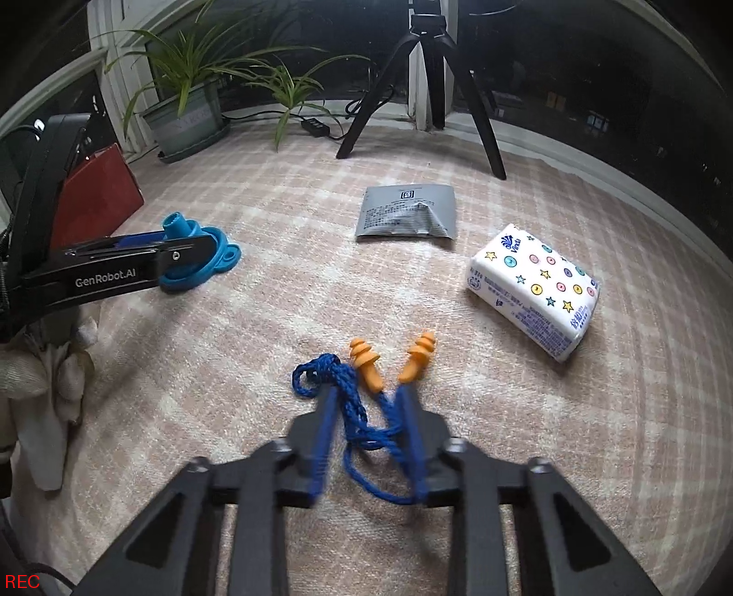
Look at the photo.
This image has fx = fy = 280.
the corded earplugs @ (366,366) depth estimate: 0.126 m.
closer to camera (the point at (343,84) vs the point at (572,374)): The point at (572,374).
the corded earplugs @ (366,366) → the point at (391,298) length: 0.049 m.
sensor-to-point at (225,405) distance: 0.127 m.
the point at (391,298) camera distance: 0.160 m.
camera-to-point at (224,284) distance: 0.172 m.
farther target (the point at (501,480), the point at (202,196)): The point at (202,196).
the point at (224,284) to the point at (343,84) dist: 0.384 m.
